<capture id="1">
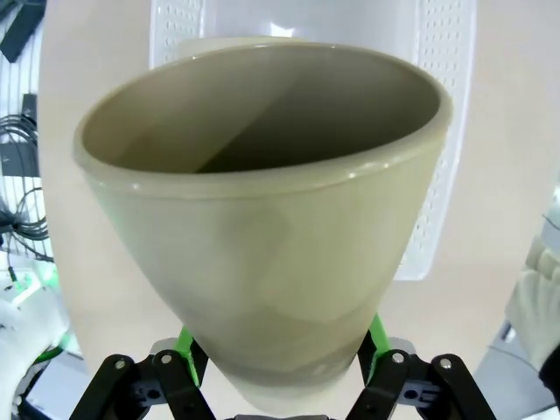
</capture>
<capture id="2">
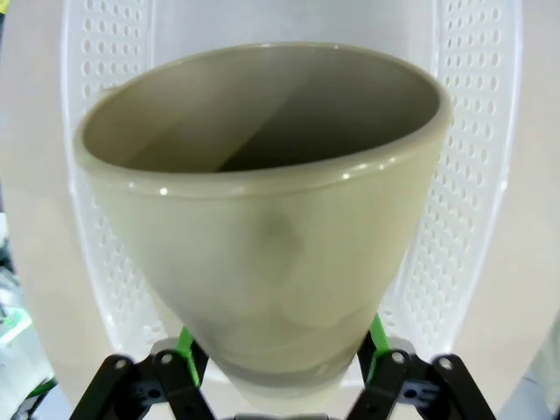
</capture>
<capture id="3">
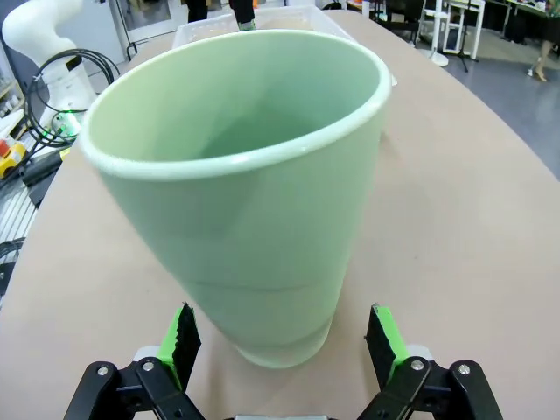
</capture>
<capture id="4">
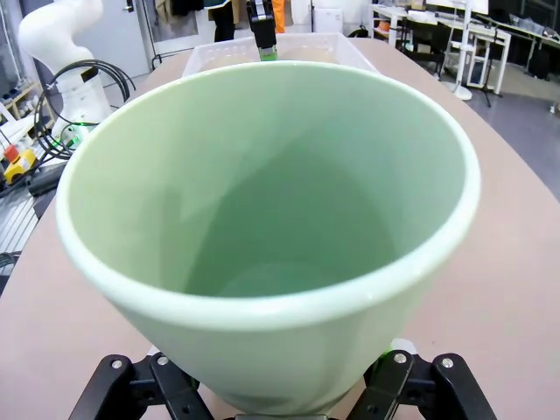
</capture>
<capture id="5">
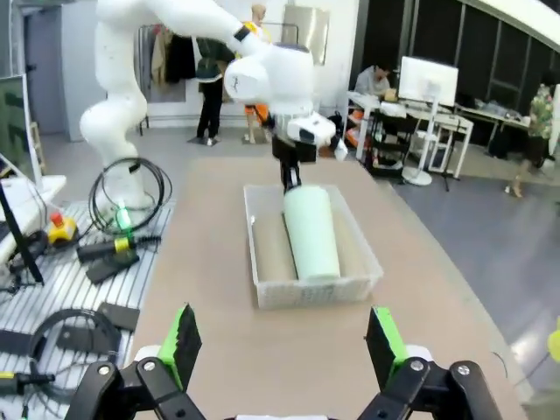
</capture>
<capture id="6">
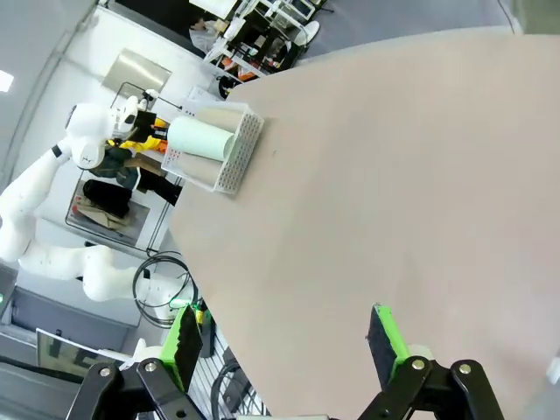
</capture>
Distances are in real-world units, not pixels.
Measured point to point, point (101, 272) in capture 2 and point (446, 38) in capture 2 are 10.1 inches apart.
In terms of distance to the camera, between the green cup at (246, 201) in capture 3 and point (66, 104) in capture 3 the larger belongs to point (66, 104) in capture 3.
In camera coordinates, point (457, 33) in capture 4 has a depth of 90.3 inches.
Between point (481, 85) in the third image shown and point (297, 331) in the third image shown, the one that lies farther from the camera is point (481, 85) in the third image shown.
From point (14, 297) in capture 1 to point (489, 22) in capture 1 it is 31.9 inches.
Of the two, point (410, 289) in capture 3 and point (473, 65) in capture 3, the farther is point (473, 65) in capture 3.
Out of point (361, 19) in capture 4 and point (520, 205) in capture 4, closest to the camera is point (520, 205) in capture 4.
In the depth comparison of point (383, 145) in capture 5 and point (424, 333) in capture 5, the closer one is point (424, 333) in capture 5.
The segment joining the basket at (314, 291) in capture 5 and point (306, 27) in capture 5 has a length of 159.7 inches.
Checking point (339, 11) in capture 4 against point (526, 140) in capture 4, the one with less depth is point (526, 140) in capture 4.
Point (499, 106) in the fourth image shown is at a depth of 94.2 inches.
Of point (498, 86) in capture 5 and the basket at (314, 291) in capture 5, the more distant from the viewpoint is point (498, 86) in capture 5.
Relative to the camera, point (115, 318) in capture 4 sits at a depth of 8.1 inches.
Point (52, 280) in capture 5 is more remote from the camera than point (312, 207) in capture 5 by 5.8 inches.
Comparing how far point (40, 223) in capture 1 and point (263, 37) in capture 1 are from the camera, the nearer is point (263, 37) in capture 1.
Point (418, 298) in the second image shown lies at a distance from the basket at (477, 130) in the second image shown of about 4.7 inches.
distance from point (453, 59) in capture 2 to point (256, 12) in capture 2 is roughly 5.0 inches
